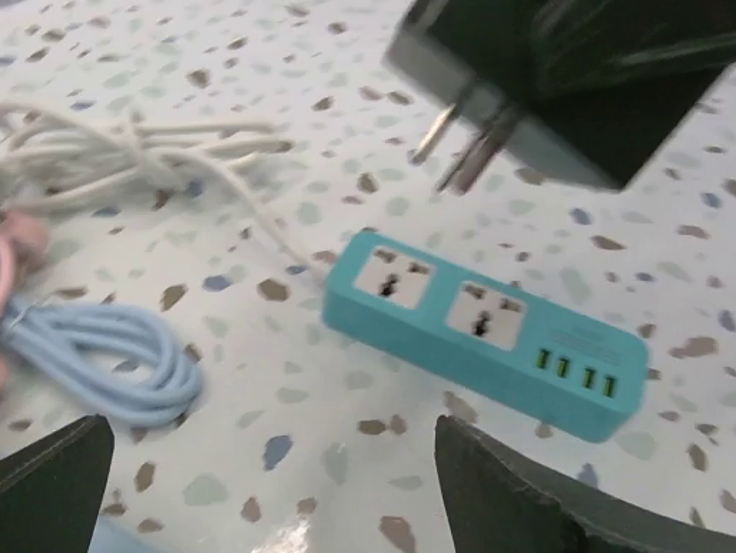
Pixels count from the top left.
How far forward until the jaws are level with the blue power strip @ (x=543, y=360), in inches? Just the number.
3.4
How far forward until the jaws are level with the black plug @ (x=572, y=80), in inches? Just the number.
0.9
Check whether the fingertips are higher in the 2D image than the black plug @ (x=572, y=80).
no
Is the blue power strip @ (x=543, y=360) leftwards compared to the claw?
no
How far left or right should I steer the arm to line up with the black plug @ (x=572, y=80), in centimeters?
right 5.8
